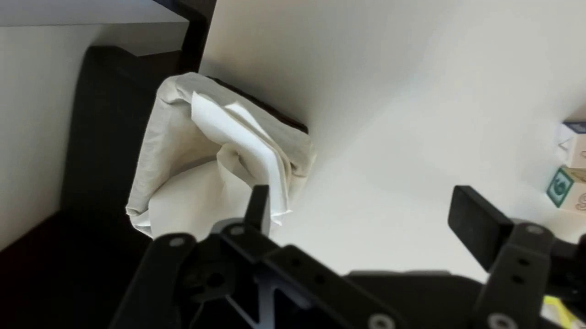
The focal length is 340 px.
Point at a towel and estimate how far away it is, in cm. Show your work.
Pixel: (188, 179)
Opposite edges: (142, 145), (299, 192)
Size in pixels = √((299 − 142)² + (192 − 145)²) = 164 px
Actual size ≈ 15.0 cm
Depth = focal length × actual size ÷ size in pixels = 340 × 15.0 ÷ 164 = 31.1 cm
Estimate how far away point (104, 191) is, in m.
0.847
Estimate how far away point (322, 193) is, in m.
0.381
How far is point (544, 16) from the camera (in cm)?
26.5
